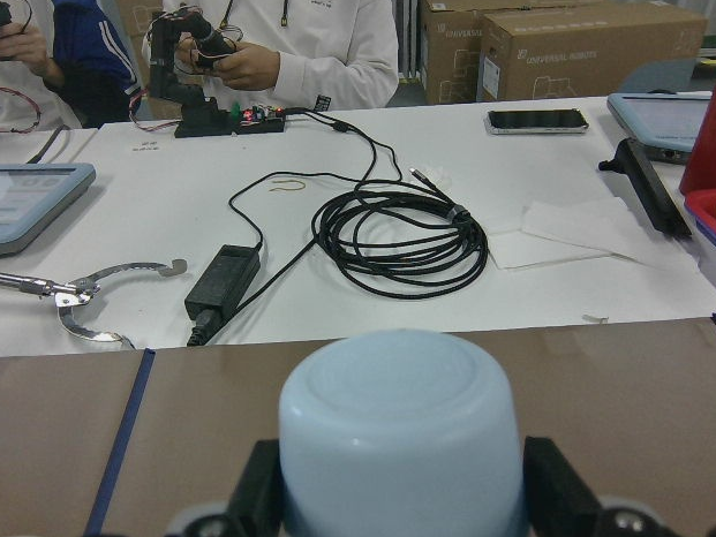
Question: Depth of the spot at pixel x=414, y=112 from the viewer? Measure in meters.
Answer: 1.030 m

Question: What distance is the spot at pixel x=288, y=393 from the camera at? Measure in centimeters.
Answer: 13.6 cm

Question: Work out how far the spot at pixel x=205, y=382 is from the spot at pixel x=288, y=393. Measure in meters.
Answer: 0.315 m

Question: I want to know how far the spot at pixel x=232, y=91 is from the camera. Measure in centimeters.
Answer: 118.0 cm

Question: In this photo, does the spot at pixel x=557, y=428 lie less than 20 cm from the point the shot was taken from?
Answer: No

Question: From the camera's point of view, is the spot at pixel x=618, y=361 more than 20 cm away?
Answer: Yes

